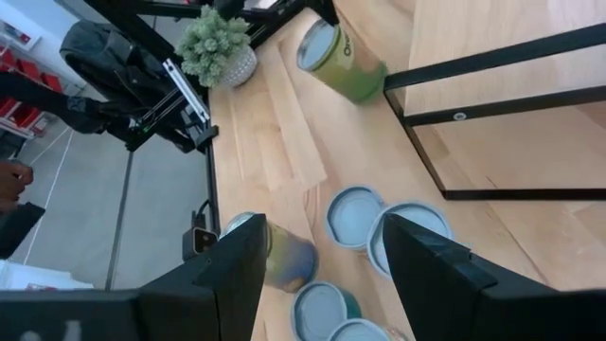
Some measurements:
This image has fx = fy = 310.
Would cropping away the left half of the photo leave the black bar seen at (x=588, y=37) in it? yes
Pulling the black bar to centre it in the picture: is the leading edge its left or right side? left
